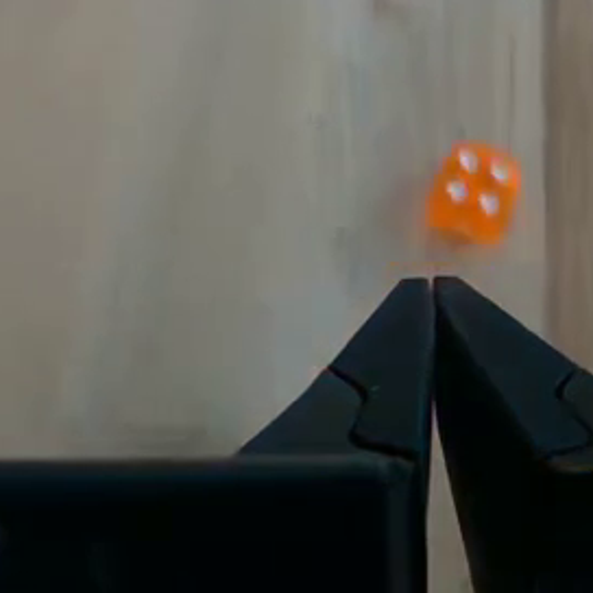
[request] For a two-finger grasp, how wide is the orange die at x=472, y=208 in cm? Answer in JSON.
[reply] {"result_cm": 1.6}
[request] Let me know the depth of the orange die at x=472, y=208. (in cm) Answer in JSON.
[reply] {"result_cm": 13.2}
